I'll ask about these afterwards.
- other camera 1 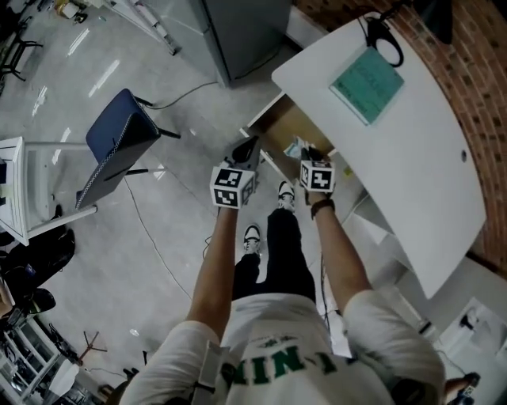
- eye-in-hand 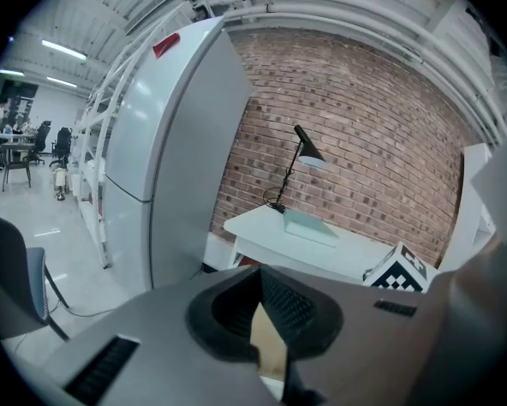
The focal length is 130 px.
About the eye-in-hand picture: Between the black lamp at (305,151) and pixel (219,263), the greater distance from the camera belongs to pixel (219,263).
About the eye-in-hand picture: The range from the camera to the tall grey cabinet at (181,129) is 43 centimeters.
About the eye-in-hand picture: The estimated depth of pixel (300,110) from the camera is 74 centimeters.
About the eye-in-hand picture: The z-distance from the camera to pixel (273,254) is 32 centimeters.
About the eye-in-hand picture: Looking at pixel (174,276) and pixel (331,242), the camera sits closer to pixel (331,242).
